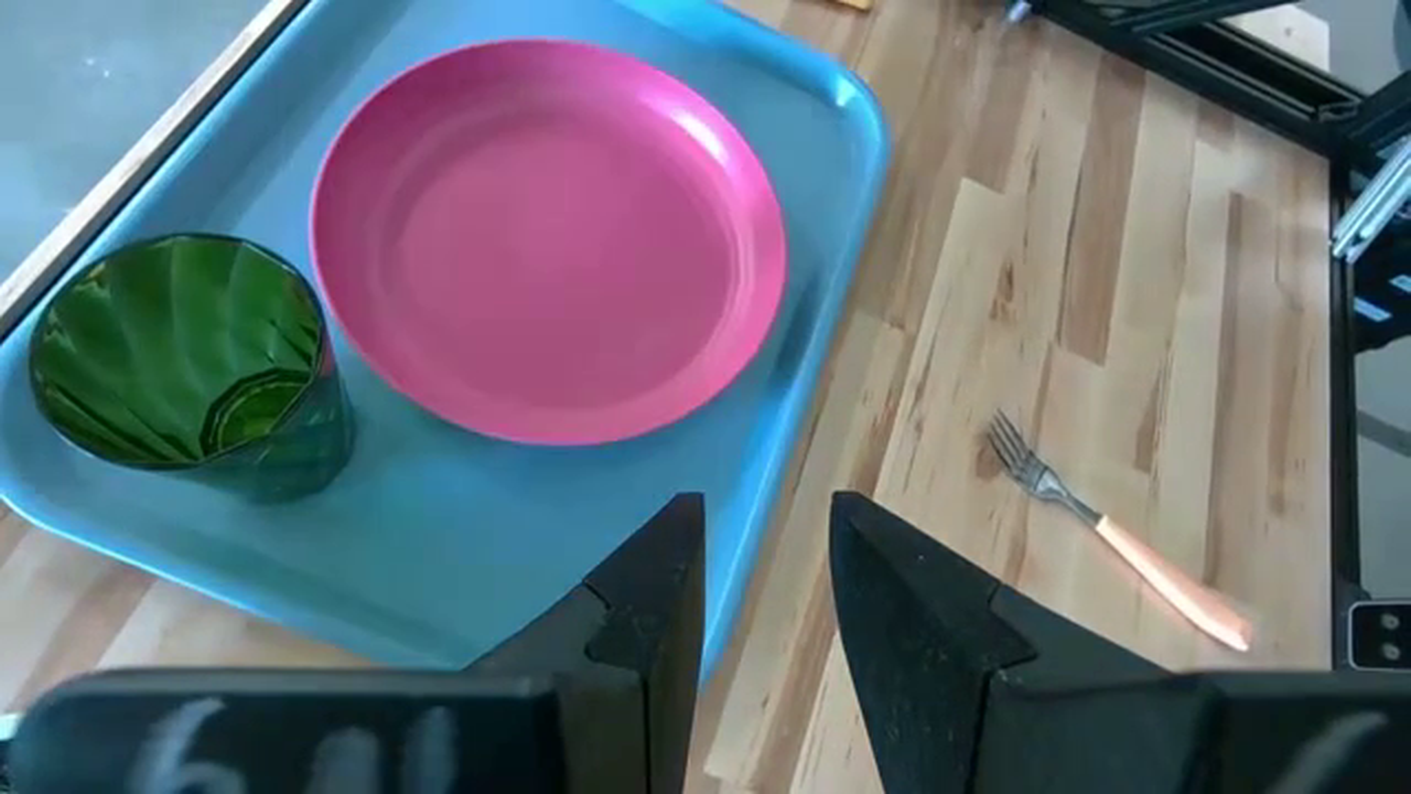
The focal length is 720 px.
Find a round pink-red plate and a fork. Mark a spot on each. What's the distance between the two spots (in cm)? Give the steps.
Round pink-red plate: at (552, 263), depth: about 40.6 cm
Fork: at (1198, 603), depth: about 43.6 cm
Offset across the image: about 44.0 cm
Depth offset = 43.6 - 40.6 = 3.0 cm
Distance = sqrt(offset across the image^2 + depth offset^2) = sqrt(44.0^2 + 3.0^2) = 44.1 cm
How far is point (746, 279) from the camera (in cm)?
41.7
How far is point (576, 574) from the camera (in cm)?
36.0
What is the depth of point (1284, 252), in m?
0.578
